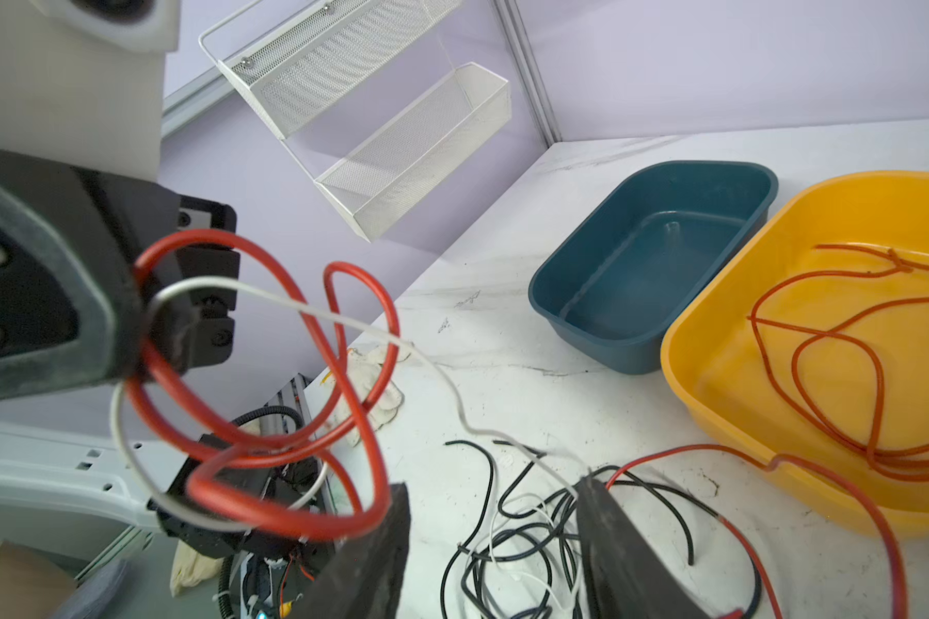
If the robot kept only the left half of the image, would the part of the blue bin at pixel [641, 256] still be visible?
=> no
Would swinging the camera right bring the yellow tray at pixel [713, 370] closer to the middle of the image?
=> yes
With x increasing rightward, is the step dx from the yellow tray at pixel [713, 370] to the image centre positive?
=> no
